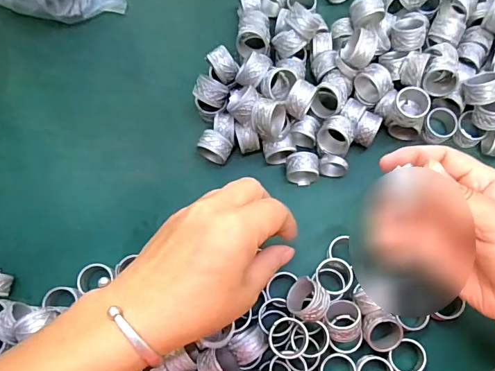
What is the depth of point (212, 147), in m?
0.331
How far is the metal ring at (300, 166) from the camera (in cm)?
33.8
